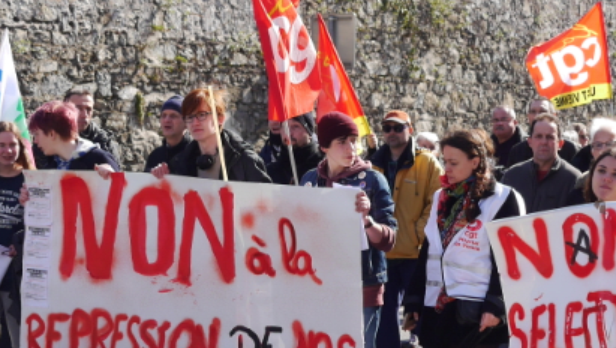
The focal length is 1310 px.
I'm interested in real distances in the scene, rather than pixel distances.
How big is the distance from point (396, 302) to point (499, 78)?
12.4 meters

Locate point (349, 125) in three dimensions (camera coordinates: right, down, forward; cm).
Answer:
(21, -25, 670)

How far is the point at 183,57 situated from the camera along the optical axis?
16.2m

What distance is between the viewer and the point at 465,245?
20.2 ft

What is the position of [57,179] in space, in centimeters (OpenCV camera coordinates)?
(-136, 3, 728)

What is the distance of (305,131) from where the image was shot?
33.6 ft

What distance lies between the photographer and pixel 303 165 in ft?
34.1

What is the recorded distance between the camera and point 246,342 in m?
6.60

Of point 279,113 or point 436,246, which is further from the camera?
point 279,113

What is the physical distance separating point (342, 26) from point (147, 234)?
444 inches

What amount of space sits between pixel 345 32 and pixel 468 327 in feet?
39.5

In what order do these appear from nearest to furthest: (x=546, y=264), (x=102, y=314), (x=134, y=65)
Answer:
1. (x=546, y=264)
2. (x=102, y=314)
3. (x=134, y=65)

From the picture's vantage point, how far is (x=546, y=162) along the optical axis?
8406 mm

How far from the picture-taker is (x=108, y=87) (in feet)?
50.7

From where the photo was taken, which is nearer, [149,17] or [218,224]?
[218,224]

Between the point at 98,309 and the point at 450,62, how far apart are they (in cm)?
1369

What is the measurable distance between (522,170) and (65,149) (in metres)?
2.95

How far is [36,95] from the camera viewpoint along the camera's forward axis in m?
14.8

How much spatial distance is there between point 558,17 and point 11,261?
1599 cm

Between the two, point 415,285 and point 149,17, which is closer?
point 415,285

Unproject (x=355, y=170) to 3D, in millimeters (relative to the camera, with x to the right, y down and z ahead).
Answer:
(247, -19, 6741)

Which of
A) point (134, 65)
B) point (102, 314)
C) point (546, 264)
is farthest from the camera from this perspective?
point (134, 65)

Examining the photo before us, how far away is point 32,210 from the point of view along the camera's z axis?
7.32 metres
